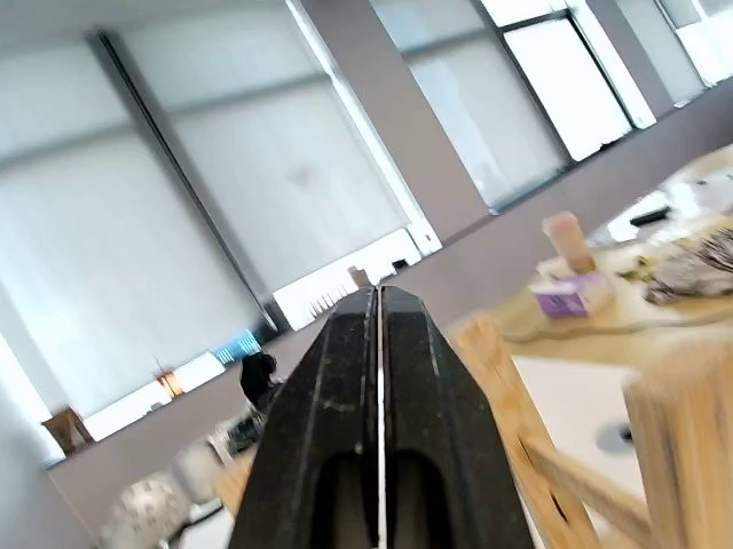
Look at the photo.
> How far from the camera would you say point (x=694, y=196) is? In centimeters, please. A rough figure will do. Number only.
94
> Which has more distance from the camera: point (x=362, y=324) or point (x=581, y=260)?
point (x=581, y=260)
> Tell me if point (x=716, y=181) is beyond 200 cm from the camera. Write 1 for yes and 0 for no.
0
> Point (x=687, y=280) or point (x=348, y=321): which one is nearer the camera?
point (x=348, y=321)
